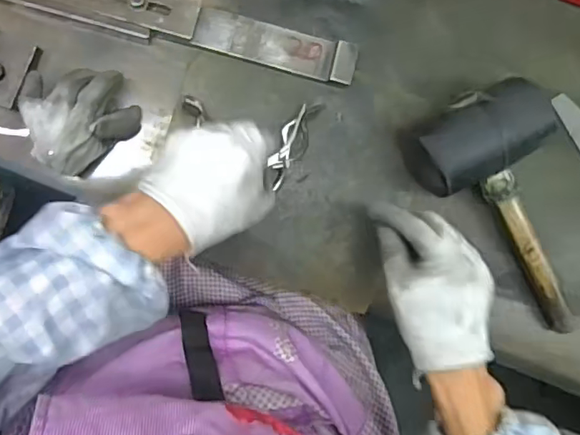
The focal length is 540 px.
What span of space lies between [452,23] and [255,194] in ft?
0.911

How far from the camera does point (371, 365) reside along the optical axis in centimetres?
60.4

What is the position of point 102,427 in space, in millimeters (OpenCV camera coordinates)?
(-99, 108, 285)

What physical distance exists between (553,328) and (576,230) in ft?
0.318

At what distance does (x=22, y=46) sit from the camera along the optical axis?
1.439 ft

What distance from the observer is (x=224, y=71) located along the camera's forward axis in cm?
48.4

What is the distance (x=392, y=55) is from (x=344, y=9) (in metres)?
0.064

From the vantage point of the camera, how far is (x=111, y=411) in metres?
0.301

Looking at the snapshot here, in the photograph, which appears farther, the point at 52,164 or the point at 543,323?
the point at 543,323

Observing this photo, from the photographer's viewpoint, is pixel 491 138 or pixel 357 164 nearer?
pixel 491 138

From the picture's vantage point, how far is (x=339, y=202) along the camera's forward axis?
20.19 inches

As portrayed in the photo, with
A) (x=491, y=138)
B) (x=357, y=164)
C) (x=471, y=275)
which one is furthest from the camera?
(x=357, y=164)

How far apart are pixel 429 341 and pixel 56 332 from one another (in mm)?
255

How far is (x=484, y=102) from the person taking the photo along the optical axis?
1.542ft

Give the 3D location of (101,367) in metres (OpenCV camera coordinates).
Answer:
(-0.160, 0.124, 0.455)

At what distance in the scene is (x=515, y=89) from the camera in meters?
0.479

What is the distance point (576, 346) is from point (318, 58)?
14.61 inches

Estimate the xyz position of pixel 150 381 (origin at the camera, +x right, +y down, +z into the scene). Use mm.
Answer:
(-111, 126, 428)

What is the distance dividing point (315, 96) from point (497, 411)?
0.287 m

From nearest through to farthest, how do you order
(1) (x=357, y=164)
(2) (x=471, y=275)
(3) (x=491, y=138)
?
(2) (x=471, y=275) → (3) (x=491, y=138) → (1) (x=357, y=164)

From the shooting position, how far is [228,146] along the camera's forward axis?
1.216 feet

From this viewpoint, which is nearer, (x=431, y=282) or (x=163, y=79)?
(x=431, y=282)

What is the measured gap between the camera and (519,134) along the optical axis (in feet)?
1.544
